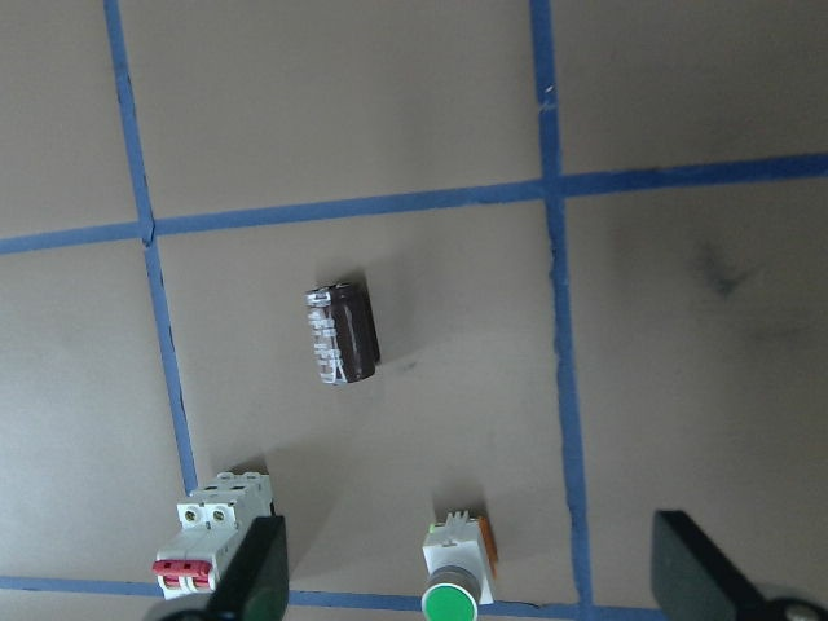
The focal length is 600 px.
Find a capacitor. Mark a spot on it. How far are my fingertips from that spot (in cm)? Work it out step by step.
Where the fingertips would meet: at (463, 527), depth ≈ 16.0 cm
Capacitor: at (346, 349), depth ≈ 30.3 cm
Forward = object depth − fingertip depth = 30.3 − 16.0 = 14.3 cm
Right of the fingertips ≈ -4.9 cm
Down from the fingertips ≈ -3.8 cm
Straight-line distance = √(forward² + right² + down²) = √(14.3² + (-4.9)² + (-3.8)²) = 15.6 cm
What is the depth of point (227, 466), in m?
0.366
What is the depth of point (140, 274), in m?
0.356
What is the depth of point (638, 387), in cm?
30.5
